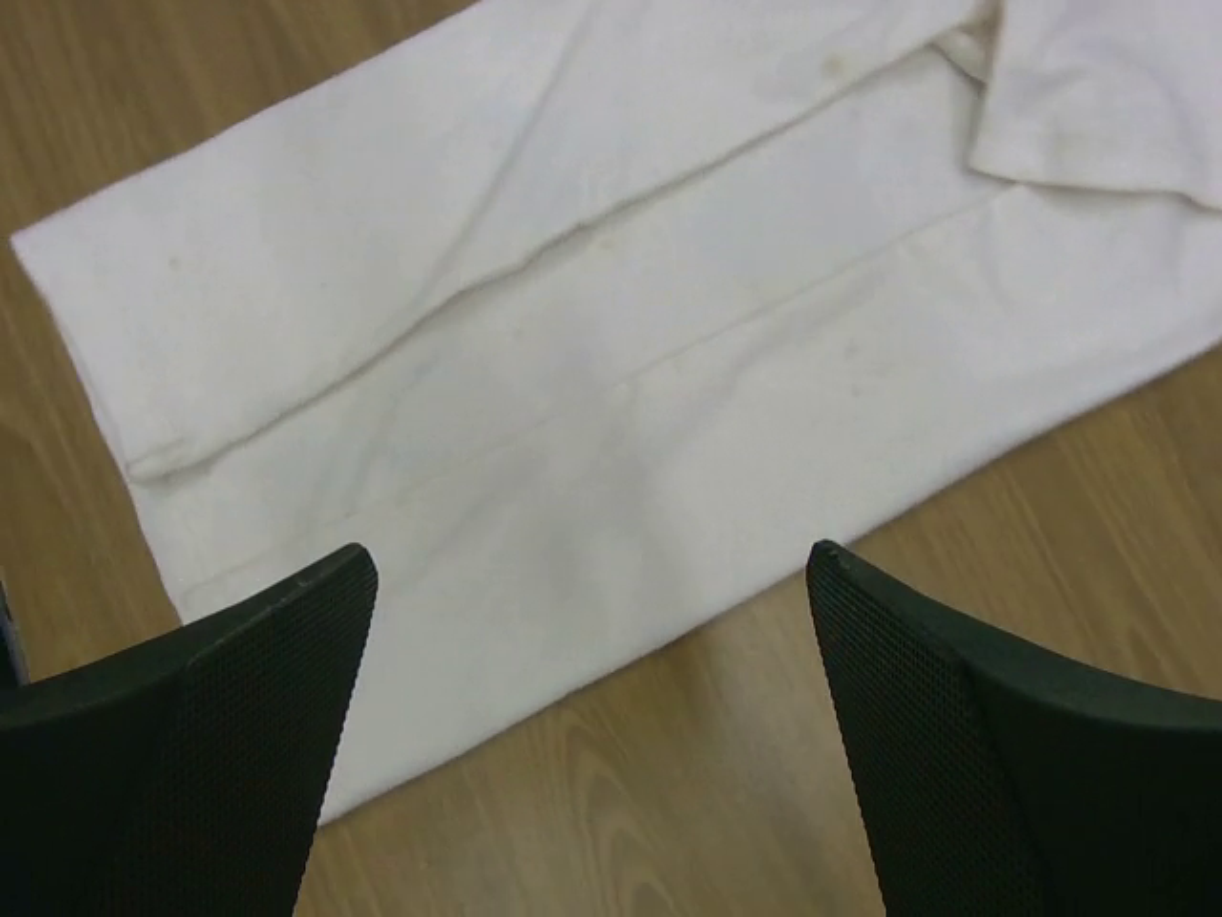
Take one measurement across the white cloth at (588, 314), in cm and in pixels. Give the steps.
True span ~ 43.8 cm
Edge pixels: (150, 538), (1103, 53)
Apparent span = sqrt((1103 - 150)**2 + (538 - 53)**2) = 1069 px
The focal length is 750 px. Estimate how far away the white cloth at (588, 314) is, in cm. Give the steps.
Depth = focal length * true span / apparent span = 750 * 43.8 / 1069 = 30.7 cm
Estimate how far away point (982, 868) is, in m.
0.081
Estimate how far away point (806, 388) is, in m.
0.299
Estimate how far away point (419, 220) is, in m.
0.310
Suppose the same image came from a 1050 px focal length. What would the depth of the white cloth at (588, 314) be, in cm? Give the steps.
Depth = focal length * true span / apparent span = 1050 * 43.8 / 1069 = 43.0 cm
